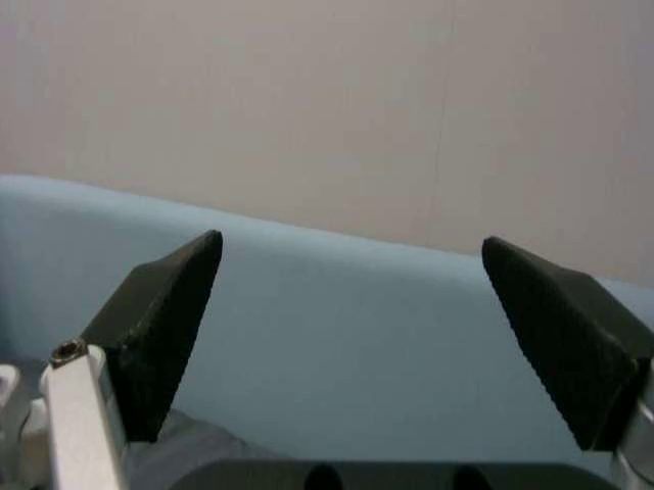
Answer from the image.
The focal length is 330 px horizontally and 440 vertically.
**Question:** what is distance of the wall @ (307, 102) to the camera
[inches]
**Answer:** The camera is 31.2 inches from the wall @ (307, 102).

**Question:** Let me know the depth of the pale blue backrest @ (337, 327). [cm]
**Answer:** Close to 71.2 centimetres.

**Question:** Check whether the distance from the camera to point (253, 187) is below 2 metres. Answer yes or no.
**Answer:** yes

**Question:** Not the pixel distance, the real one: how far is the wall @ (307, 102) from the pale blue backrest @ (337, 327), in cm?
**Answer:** My estimate is 40.3 centimetres.

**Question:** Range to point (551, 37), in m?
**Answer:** Looks like 0.663 metres.

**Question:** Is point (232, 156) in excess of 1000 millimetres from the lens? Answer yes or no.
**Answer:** no

